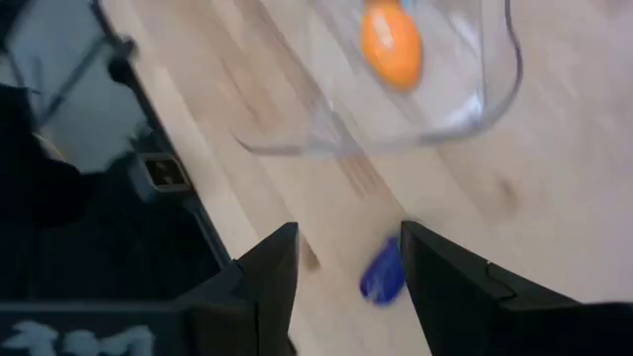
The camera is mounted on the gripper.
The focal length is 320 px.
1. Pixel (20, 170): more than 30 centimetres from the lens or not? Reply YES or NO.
YES
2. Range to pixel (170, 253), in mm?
629 millimetres
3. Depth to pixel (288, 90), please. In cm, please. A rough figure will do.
31 centimetres
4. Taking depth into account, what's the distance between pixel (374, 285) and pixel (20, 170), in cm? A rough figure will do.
72 centimetres
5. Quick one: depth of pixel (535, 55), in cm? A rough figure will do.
23 centimetres
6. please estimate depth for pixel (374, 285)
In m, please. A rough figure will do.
0.25 metres
